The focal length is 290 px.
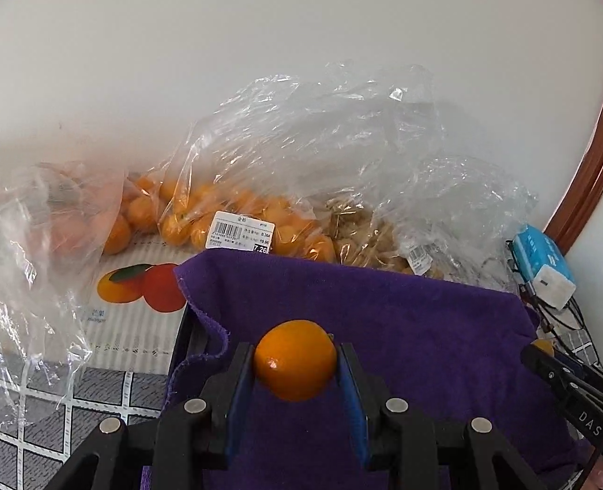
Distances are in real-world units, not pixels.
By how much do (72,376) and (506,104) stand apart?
556mm

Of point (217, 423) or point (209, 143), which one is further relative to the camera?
point (209, 143)

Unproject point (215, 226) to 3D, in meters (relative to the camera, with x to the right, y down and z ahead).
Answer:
(-0.076, -0.017, 0.248)

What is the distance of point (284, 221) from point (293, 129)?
9.0 centimetres

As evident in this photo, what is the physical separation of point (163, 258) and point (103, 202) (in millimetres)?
78

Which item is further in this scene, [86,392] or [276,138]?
[276,138]

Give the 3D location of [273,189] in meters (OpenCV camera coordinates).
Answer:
(-0.026, -0.053, 0.274)

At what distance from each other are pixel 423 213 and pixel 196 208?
0.23 metres

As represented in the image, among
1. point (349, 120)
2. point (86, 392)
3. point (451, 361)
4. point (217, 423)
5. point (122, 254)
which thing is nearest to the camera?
point (217, 423)

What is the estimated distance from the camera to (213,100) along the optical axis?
0.27m

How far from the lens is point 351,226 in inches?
11.34

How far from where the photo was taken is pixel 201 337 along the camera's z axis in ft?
0.53

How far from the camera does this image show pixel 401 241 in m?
0.27

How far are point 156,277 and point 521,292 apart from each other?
0.46 m

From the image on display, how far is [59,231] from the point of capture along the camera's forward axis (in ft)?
0.54

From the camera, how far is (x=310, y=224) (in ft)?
0.89

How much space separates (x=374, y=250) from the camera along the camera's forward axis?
0.871 feet

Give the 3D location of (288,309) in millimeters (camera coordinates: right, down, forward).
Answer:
(-10, 49, 216)

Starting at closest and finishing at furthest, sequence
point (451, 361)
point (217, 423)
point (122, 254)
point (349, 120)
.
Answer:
point (217, 423) → point (451, 361) → point (122, 254) → point (349, 120)

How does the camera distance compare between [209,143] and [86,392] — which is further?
[209,143]

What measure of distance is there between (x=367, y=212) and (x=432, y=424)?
9.67 inches

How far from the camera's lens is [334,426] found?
157mm

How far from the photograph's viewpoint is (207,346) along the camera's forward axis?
0.16 metres
